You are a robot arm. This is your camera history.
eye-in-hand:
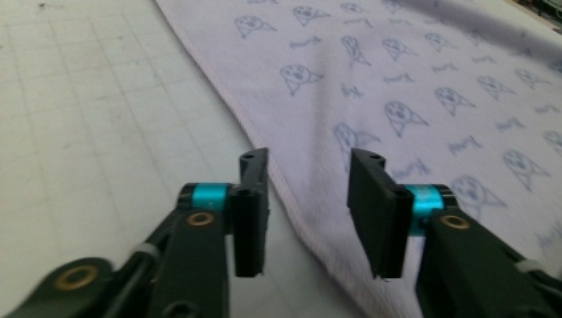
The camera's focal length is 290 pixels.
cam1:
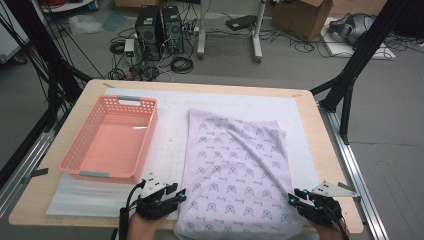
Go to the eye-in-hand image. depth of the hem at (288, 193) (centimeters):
11.4
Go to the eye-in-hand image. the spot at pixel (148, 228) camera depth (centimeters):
10.9
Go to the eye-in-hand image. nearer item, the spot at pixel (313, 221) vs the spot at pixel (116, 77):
spot at pixel (313, 221)
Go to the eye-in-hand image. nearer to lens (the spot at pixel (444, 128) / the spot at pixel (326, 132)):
spot at pixel (326, 132)
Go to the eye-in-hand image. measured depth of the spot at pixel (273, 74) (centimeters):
17.8
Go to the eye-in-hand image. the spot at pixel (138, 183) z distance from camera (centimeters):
11.9
